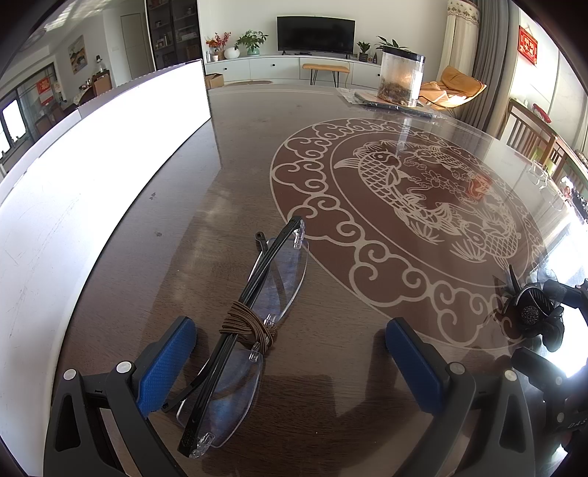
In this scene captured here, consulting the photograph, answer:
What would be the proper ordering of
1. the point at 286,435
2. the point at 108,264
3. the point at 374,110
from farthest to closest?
the point at 374,110, the point at 108,264, the point at 286,435

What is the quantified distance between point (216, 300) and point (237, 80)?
10.051 feet

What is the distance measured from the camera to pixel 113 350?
9.4 centimetres

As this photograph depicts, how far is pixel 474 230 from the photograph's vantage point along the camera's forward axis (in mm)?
159

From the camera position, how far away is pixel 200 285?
126mm

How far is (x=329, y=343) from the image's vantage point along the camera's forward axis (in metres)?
0.106

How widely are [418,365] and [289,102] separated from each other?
0.395 meters

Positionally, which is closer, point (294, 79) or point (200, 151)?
point (200, 151)

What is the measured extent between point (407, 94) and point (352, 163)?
282 mm

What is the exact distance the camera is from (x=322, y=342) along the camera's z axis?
0.349ft

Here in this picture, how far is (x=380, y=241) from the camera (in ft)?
0.486

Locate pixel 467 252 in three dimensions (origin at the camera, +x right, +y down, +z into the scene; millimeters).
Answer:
(138, 8, 144)

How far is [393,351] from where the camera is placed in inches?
3.68

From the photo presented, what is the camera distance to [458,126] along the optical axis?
35.7 cm

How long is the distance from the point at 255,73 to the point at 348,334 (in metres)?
3.001

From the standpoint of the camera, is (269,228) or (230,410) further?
(269,228)

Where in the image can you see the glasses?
(268, 298)

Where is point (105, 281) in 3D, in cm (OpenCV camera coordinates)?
(-13.9, 2.9, 12.4)
